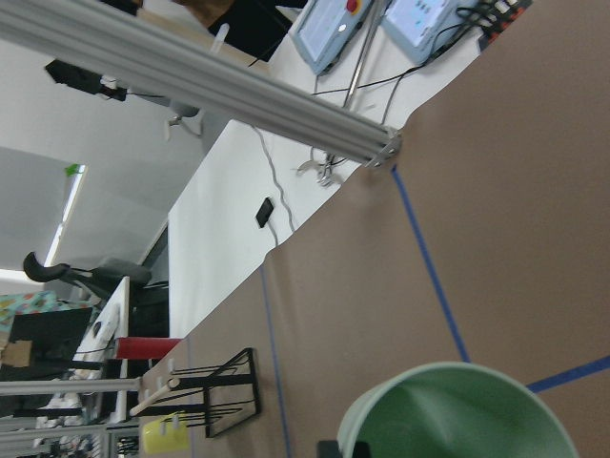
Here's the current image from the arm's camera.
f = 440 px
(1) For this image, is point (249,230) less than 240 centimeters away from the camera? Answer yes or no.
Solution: yes
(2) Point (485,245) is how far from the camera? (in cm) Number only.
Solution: 53.2
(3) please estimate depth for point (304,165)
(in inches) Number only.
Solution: 42.6
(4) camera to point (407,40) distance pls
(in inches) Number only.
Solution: 32.1
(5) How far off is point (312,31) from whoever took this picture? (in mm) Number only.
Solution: 1117
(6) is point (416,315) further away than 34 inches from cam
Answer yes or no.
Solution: no
